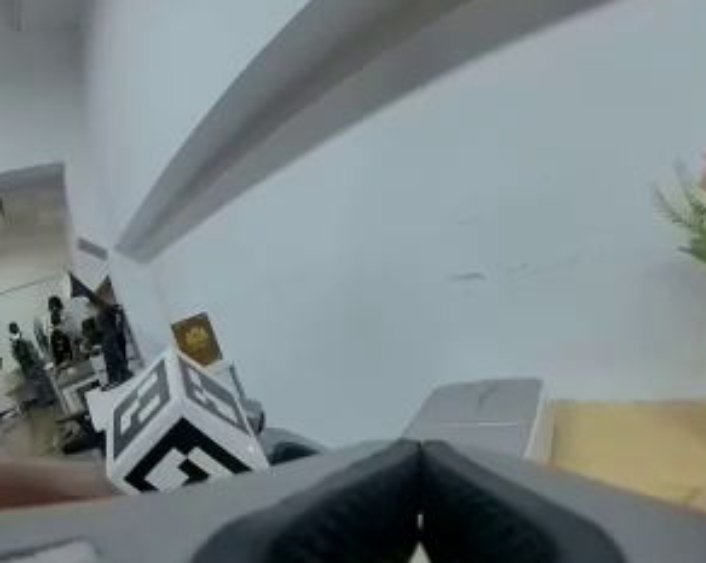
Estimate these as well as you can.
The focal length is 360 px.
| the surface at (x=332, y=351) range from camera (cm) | 102.8 |
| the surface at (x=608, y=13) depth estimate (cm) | 35.0 |
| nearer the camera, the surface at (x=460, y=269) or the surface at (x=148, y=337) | surface at (x=460, y=269) |
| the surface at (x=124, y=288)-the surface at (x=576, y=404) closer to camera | surface at (x=576, y=404) |
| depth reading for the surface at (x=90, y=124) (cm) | 212.9 |
